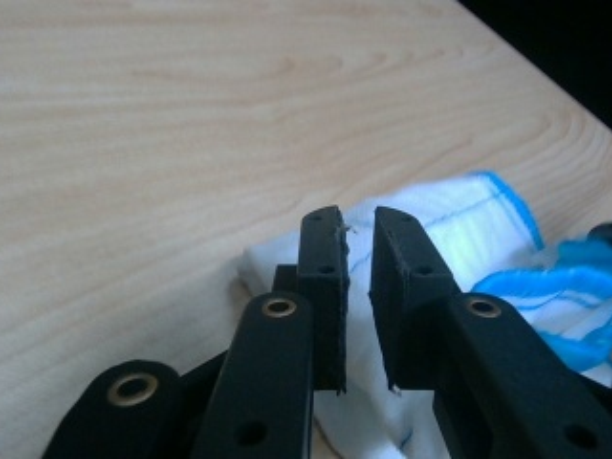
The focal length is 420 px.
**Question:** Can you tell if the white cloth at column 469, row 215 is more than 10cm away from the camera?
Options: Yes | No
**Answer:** Yes

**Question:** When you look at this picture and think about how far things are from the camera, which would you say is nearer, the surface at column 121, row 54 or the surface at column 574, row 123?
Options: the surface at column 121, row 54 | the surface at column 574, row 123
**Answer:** the surface at column 121, row 54

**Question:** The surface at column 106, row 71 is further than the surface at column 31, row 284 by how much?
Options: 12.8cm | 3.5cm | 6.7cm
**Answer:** 6.7cm

